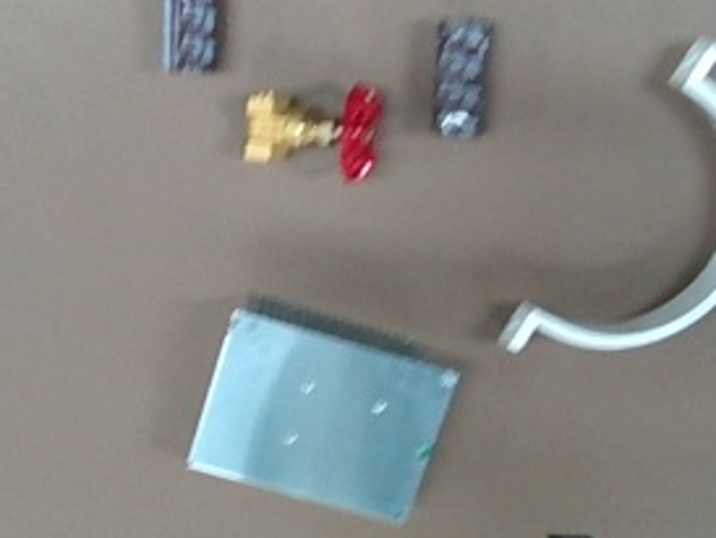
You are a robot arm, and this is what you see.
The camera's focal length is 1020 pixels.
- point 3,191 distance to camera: 56.8 cm
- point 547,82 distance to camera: 56.7 cm
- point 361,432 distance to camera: 57.7 cm
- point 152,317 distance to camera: 59.3 cm
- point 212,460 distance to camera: 57.9 cm
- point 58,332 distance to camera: 59.2 cm
